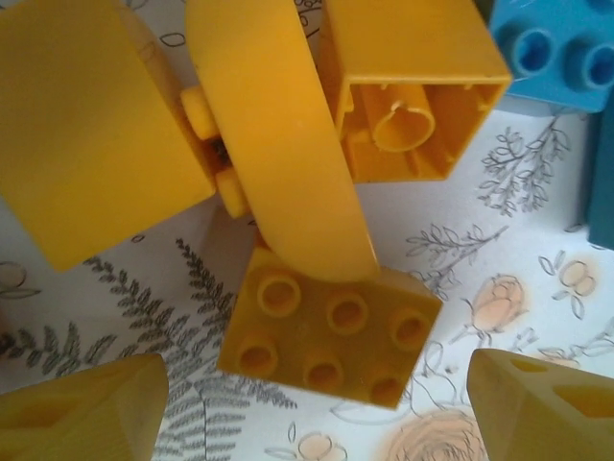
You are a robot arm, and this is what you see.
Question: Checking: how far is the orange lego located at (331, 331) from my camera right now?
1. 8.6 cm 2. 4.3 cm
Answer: 1

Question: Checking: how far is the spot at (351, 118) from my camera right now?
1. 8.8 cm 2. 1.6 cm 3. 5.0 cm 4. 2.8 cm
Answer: 1

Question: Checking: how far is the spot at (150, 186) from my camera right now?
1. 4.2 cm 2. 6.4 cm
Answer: 2

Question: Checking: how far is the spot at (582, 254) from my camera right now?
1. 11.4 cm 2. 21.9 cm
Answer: 1

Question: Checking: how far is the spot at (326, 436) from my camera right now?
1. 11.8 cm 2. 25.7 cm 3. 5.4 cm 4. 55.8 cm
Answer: 1

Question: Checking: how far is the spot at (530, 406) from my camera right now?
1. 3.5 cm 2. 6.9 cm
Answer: 2

